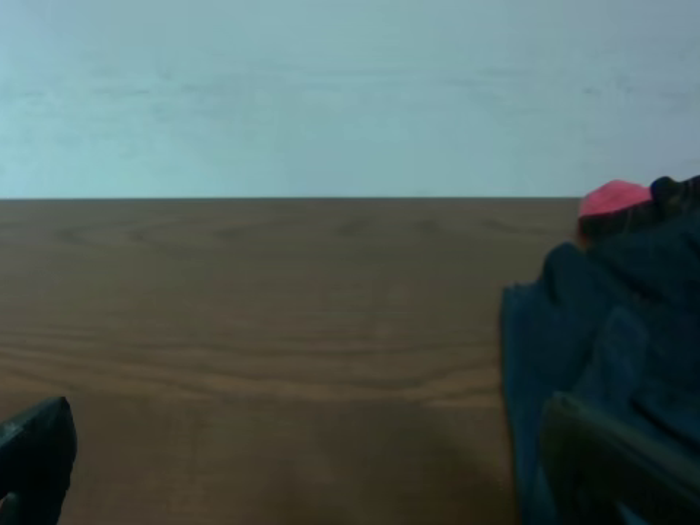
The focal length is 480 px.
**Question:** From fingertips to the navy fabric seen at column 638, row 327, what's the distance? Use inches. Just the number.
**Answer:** 12.0

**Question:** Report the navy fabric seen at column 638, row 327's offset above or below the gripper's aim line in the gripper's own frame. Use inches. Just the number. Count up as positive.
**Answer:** -3.8

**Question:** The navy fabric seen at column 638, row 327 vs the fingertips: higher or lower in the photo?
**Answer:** higher

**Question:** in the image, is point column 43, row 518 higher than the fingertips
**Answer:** no

